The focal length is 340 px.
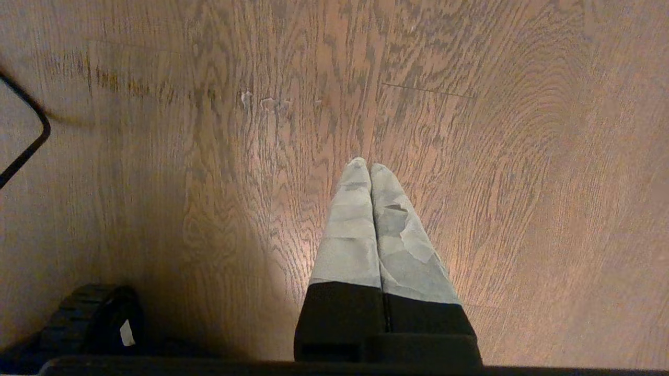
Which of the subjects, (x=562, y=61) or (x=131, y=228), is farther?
(x=131, y=228)

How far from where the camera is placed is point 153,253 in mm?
506

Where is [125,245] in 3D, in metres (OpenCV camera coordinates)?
(-0.316, 0.084, 0.502)

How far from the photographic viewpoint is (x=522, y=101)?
44.0cm

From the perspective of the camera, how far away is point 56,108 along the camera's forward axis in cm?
43.8

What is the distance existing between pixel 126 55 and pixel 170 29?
66mm

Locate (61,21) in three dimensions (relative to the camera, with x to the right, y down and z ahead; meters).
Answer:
(-0.332, -0.204, 0.404)

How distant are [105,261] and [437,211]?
504 mm

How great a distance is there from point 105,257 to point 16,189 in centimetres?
14.9

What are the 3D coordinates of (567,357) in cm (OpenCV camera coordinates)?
(39.3, 28.6, 56.8)

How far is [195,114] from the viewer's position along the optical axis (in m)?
0.443

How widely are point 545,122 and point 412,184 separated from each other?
194 mm

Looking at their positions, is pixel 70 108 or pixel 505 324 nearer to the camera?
pixel 70 108

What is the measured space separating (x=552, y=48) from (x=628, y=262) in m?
0.349

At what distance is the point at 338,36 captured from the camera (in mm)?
414

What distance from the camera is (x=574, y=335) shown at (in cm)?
55.3

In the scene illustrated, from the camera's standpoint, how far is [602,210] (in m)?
0.485

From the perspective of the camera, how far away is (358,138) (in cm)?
45.3

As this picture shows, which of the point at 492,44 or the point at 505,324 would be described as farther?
the point at 505,324

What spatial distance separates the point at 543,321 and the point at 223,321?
1.702 feet

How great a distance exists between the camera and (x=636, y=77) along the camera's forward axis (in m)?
0.434
